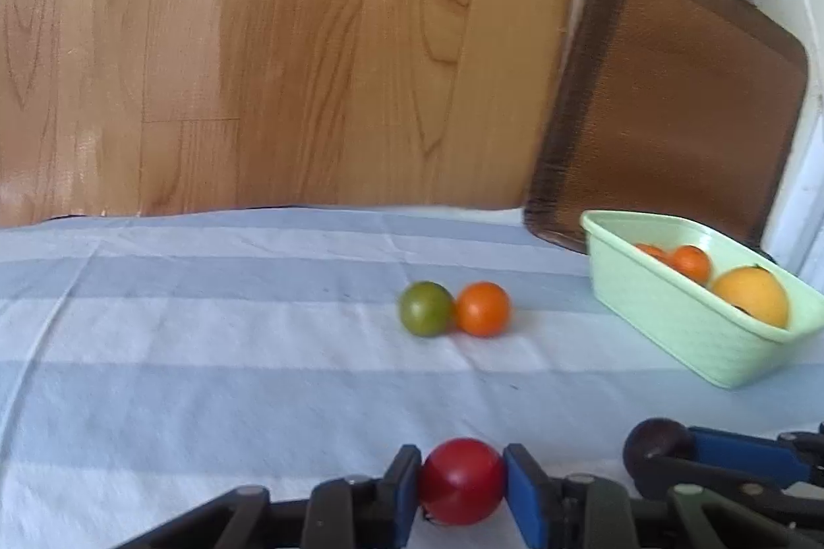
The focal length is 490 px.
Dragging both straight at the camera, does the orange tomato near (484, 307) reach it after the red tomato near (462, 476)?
yes

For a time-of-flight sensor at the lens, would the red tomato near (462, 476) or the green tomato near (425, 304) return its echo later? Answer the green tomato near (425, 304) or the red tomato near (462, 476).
the green tomato

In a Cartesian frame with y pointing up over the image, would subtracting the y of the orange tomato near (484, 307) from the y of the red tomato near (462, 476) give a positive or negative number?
negative

